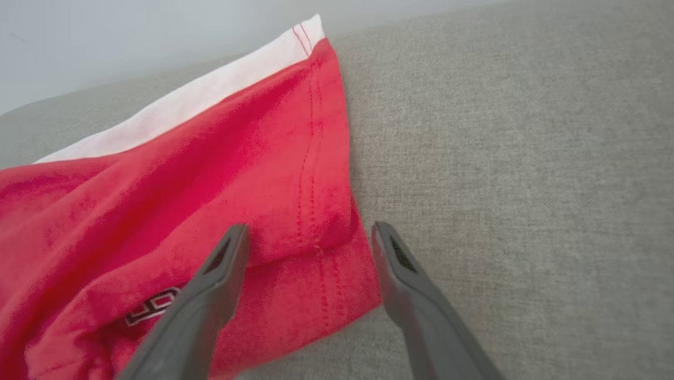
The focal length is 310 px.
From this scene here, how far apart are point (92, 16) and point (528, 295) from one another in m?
0.442

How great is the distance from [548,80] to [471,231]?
0.095 m

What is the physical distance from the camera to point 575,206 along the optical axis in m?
0.121

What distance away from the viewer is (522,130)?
0.474ft

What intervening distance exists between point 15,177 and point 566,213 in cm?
29.1

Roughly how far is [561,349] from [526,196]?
0.181 ft

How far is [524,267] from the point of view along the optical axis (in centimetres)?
11.1

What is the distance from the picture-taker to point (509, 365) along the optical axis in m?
0.096

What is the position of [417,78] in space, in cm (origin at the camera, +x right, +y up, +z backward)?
(4.5, 6.2, -17.8)

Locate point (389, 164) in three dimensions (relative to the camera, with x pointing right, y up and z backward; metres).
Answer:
(0.024, 0.012, -0.147)

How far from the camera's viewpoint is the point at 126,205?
14.7 cm

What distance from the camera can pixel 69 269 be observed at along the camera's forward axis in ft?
0.434

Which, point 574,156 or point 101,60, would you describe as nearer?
point 574,156

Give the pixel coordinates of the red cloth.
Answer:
[296,225]

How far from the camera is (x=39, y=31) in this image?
1.069 ft

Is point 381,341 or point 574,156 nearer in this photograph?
point 381,341

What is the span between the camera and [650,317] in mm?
97

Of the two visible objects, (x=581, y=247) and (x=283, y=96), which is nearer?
(x=581, y=247)
